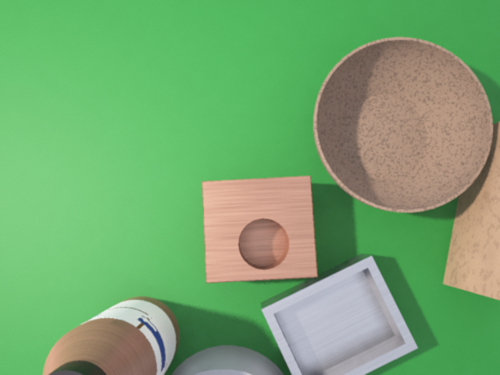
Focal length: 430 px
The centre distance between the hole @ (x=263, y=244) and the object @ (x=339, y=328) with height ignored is 7 centimeters.
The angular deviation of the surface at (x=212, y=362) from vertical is 0°.
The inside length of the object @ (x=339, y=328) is 6 centimeters.
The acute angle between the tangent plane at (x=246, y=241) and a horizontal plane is 0°.
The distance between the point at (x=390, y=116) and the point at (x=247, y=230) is 12 centimeters.
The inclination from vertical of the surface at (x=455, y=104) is 32°.
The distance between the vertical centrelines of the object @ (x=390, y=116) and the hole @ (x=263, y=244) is 11 centimeters.
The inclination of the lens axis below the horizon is 84°.
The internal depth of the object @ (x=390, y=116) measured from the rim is 4 centimeters.
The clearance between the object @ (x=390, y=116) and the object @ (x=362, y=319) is 3 centimeters.
